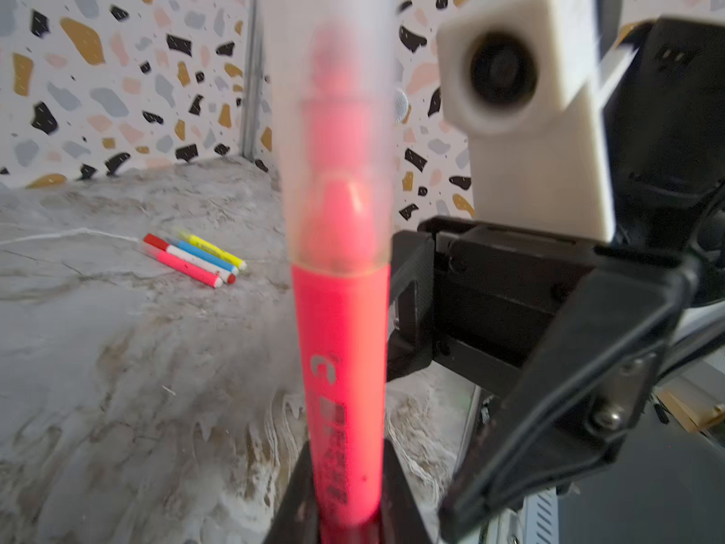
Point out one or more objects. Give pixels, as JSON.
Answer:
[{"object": "clear cap", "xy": [333, 142]}, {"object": "pink pen", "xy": [337, 376]}]

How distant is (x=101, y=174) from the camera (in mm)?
566

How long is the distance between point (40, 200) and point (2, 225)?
69 mm

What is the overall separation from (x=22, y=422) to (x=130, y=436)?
8.6 centimetres

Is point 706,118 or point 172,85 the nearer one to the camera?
point 706,118

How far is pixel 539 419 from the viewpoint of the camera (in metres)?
0.08

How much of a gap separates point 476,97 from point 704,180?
4.44 inches

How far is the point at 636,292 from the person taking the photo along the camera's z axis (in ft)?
0.30

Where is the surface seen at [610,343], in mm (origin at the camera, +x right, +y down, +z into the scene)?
(67, 18, 85)

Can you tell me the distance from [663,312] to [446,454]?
354 mm

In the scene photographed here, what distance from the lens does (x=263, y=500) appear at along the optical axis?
276 mm

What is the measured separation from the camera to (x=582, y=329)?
0.09m

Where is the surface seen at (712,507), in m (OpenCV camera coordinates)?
(0.536, 0.337, 0.470)

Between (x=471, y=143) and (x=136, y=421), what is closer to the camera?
(x=471, y=143)

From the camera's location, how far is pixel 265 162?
83.7cm

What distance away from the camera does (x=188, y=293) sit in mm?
418

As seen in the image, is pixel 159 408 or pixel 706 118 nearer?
pixel 706 118

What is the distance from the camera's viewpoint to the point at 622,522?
396 millimetres
